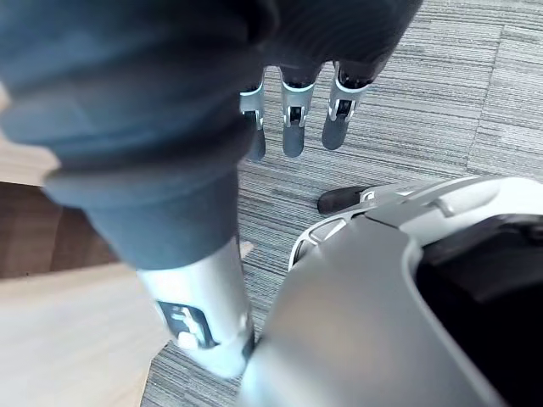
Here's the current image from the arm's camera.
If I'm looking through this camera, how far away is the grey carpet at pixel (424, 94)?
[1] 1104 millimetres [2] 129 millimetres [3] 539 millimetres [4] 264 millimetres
[3]

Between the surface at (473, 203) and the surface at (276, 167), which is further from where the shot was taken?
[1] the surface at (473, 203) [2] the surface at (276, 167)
[2]

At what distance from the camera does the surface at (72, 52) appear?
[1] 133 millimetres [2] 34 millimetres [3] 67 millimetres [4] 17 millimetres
[2]

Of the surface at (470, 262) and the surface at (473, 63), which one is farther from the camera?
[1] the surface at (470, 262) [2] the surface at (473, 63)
[2]

